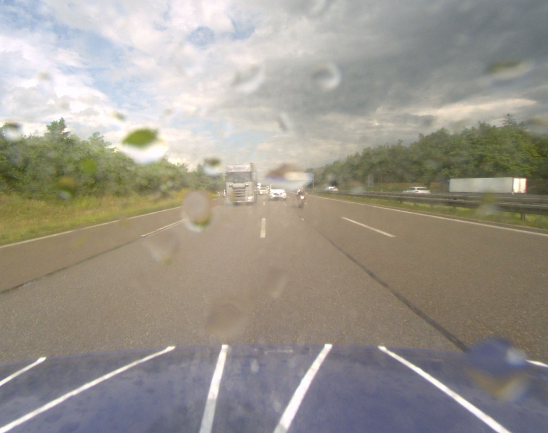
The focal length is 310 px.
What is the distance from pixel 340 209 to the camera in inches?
866

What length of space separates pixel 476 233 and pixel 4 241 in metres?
15.4

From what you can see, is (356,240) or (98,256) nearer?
(98,256)

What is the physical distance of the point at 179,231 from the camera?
38.6 feet

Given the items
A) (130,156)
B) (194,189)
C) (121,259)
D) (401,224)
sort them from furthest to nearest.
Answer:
(194,189)
(130,156)
(401,224)
(121,259)

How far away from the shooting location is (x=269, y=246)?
8.81 metres

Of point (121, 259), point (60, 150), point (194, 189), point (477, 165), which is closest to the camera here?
point (121, 259)

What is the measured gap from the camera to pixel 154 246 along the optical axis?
863cm

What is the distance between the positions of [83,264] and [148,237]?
3697 mm

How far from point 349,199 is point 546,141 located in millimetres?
58758

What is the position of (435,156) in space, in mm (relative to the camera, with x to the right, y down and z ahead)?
(40617, -16067, 86365)

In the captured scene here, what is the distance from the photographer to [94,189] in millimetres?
24533

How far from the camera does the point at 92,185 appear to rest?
24.2 m

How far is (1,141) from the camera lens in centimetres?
1652

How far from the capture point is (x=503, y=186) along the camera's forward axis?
64.8 m

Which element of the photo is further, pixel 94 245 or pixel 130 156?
pixel 130 156

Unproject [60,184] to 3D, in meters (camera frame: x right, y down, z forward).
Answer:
(-15.96, -2.29, 20.27)

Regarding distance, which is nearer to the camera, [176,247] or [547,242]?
[176,247]

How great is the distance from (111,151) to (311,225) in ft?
94.1

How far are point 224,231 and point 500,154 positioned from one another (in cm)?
7677

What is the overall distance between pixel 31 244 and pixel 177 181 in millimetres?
45390

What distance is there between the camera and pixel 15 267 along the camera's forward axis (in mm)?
6143

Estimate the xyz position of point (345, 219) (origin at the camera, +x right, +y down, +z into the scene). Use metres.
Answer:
(3.23, 0.08, 15.64)
